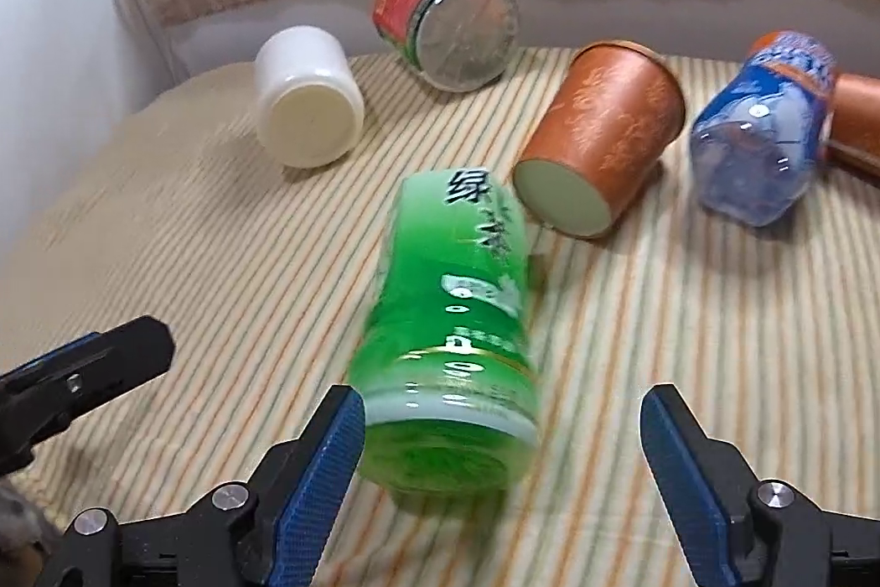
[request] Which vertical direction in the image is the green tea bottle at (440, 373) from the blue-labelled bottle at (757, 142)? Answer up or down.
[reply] Down
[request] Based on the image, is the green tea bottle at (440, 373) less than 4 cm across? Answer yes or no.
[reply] No
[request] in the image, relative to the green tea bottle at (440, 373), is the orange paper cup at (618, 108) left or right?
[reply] Right
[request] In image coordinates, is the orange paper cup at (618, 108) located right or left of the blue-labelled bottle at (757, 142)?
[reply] Left
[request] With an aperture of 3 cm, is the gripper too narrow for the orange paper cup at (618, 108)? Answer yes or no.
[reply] Yes
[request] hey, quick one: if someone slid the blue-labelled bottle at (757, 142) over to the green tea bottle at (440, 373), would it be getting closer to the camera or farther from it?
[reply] Closer
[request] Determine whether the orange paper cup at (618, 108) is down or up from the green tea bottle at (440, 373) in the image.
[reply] Up
